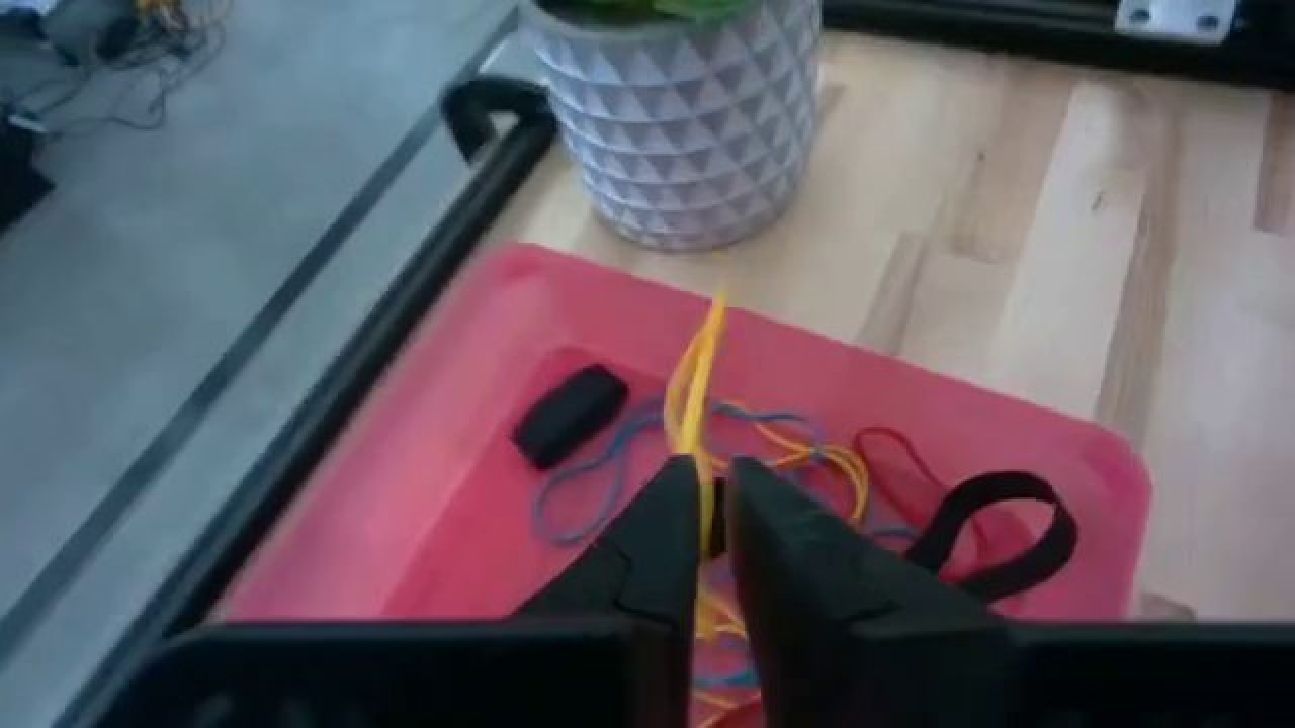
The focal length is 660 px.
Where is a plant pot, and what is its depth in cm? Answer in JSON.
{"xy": [680, 98], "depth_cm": 25.6}
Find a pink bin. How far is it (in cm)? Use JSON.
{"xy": [401, 542], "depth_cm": 29.1}
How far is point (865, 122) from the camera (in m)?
0.369
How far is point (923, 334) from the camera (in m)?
0.298
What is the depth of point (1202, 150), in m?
0.320
